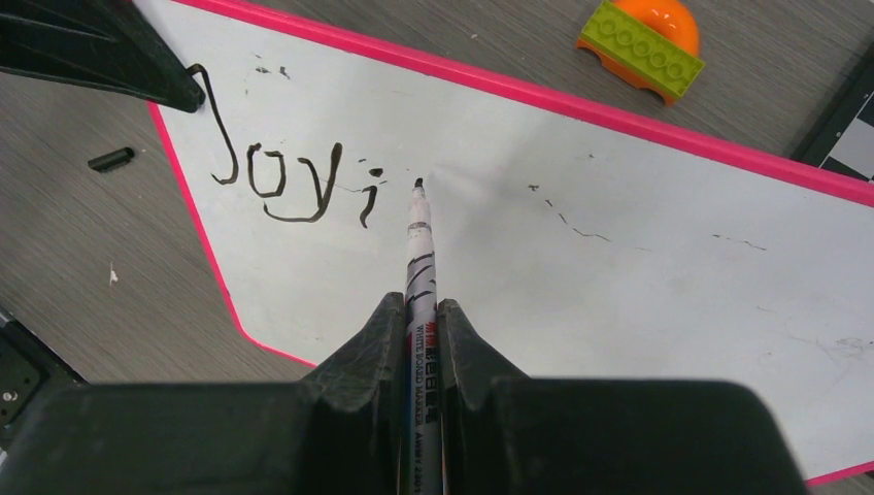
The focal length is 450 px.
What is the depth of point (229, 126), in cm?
20.7
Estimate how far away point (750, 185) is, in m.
0.155
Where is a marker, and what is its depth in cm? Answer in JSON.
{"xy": [419, 437], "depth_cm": 10.0}
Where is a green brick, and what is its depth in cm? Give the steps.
Location: (614, 33)
Endpoints: (629, 68), (653, 31)
Apparent size = sqrt((653 - 629)^2 + (68 - 31)^2) = 44 px
Actual size ≈ 3.5 cm
Depth = focal length * actual size / apparent size = 450 * 3.5 / 44 = 35.8 cm
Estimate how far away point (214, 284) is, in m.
0.427
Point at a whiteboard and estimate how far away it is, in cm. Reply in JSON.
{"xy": [641, 262], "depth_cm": 19.2}
